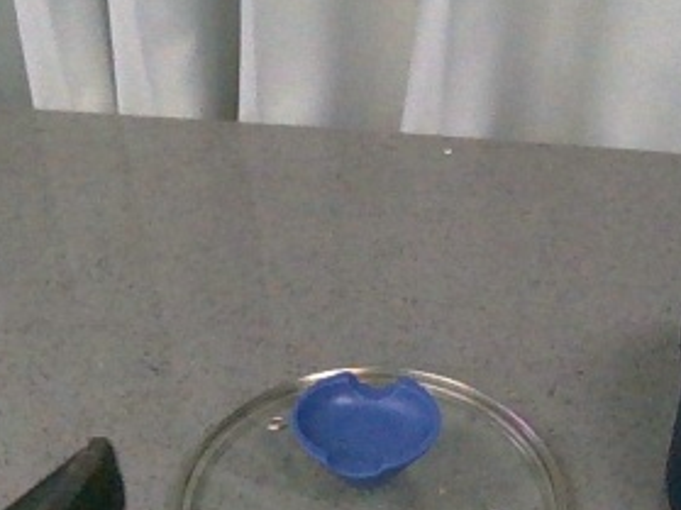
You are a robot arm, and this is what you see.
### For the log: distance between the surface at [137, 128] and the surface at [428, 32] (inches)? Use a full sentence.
Between the surface at [137, 128] and the surface at [428, 32], the distance is 9.5 inches.

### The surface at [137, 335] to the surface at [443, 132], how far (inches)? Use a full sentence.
The surface at [137, 335] and the surface at [443, 132] are 12.4 inches apart.

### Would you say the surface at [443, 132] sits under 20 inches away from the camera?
no

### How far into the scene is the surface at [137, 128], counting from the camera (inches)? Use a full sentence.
Looking through the camera, the surface at [137, 128] is about 30.5 inches away.

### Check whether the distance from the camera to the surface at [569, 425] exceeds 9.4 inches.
yes

